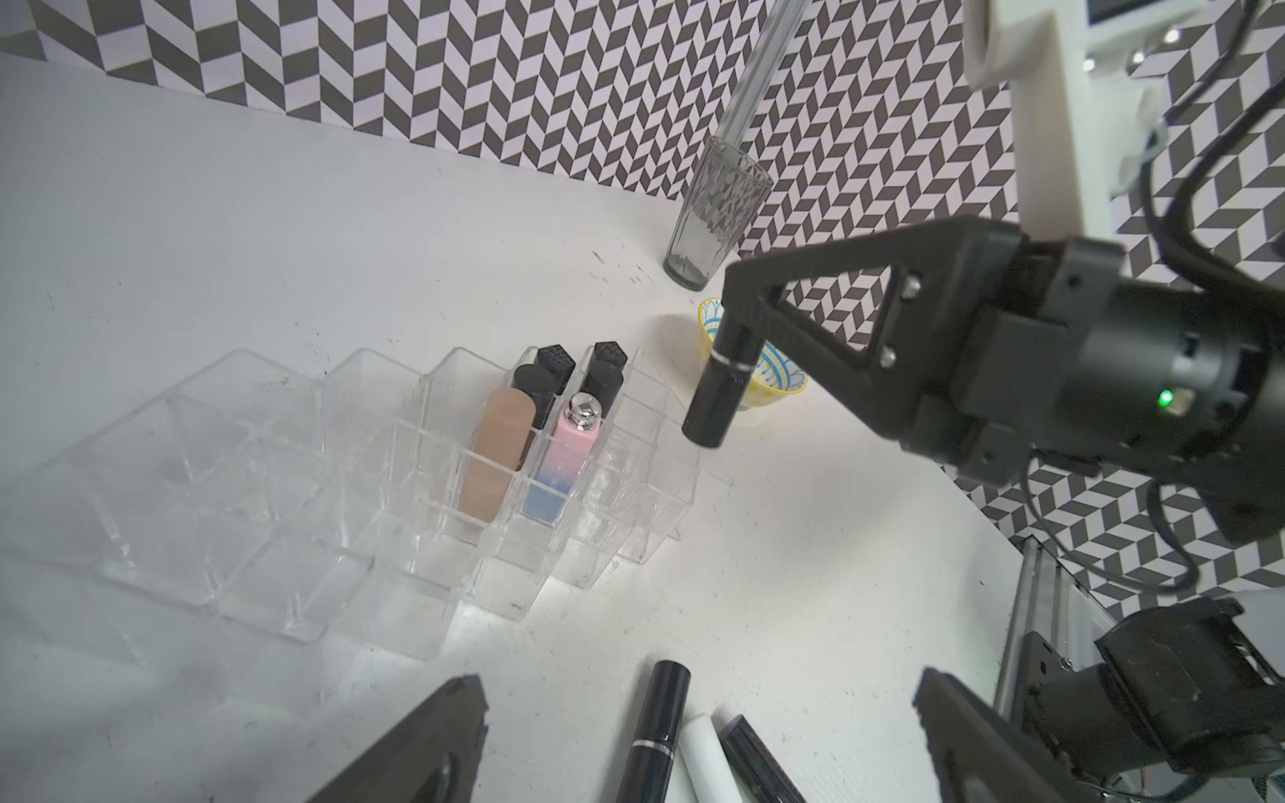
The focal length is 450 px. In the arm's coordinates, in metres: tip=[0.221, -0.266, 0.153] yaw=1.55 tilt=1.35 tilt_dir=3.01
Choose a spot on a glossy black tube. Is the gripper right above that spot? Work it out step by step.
Glossy black tube: pixel (658, 731)
Going straight down, the gripper lands: below the image
Gap right in the image ≈ 0.052 m
Gap up in the image ≈ 0.034 m
Image right, in the arm's axes = (cos(yaw), sin(yaw)) = (cos(1.55), sin(1.55)) = (0.021, 1.000)
Image up, in the arm's axes = (-sin(yaw), cos(yaw)) = (-1.000, 0.021)
Move = gap right * image right + gap up * image up = 0.052 * (0.021, 1.000) + 0.034 * (-1.000, 0.021) = (-0.033, 0.053) m
Goal = tip + move = (0.221, -0.266) + (-0.033, 0.053) = (0.188, -0.213) m
Length of the move = sqrt((-0.033)^2 + 0.053^2) = 0.062 m
Lined up (within 0.02 m)? 0.062 >= 0.02, so no
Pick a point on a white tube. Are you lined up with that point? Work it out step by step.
White tube: pixel (711, 759)
Going straight down, the gripper lands: below the image
Gap right in the image ≈ 0.081 m
Gap up in the image ≈ 0.028 m
Image right, in the arm's axes = (cos(yaw), sin(yaw)) = (cos(1.55), sin(1.55)) = (0.021, 1.000)
Image up, in the arm's axes = (-sin(yaw), cos(yaw)) = (-1.000, 0.021)
Move = gap right * image right + gap up * image up = 0.081 * (0.021, 1.000) + 0.028 * (-1.000, 0.021) = (-0.026, 0.082) m
Goal = tip + move = (0.221, -0.266) + (-0.026, 0.082) = (0.195, -0.184) m
Length of the move = sqrt((-0.026)^2 + 0.082^2) = 0.086 m
Lined up (within 0.02 m)? 0.086 >= 0.02, so no
